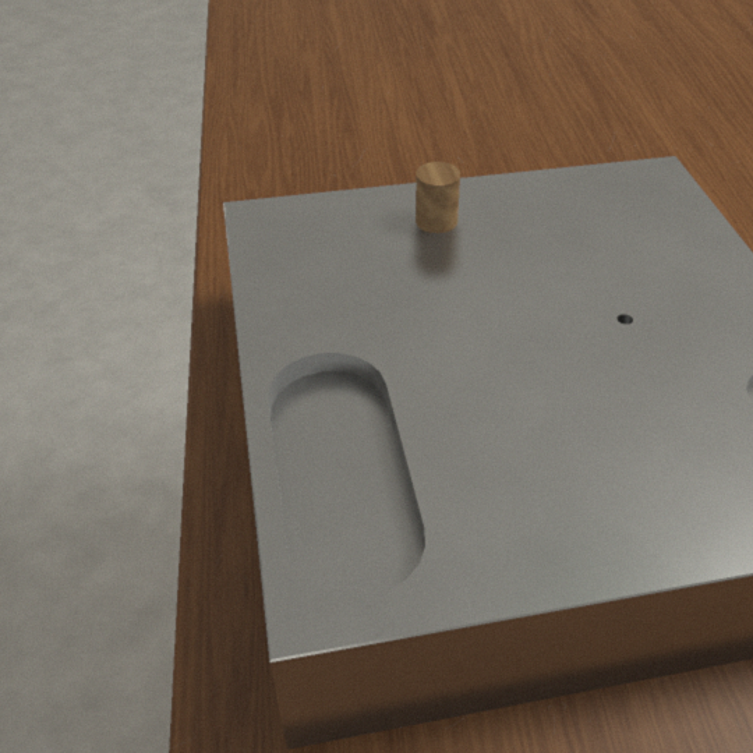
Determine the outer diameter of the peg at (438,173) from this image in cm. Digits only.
1.8
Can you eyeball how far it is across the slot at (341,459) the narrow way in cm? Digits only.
4.1
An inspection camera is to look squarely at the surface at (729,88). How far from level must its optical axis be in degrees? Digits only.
90
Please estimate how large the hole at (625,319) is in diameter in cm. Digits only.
0.6
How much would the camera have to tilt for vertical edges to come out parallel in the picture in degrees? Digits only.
44
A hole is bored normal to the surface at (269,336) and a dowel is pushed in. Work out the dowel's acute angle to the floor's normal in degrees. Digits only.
0
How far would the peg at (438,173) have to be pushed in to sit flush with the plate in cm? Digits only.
2.3
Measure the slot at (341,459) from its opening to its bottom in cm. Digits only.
0.9
